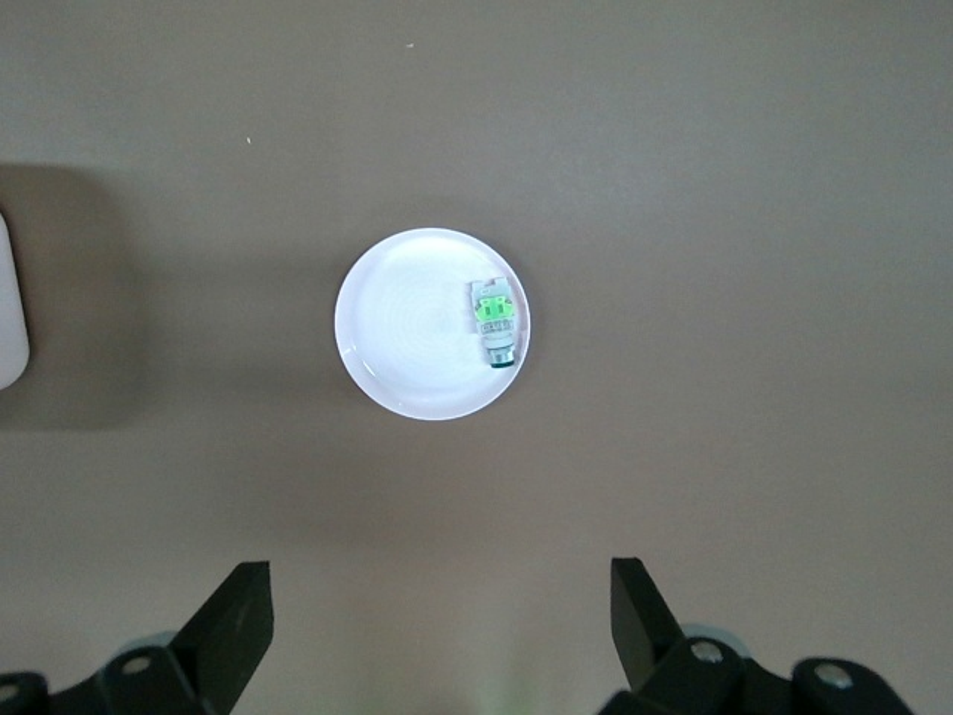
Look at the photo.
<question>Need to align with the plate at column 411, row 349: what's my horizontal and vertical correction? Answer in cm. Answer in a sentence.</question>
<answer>Shift 5.2 centimetres to the left and 2.3 centimetres up.</answer>
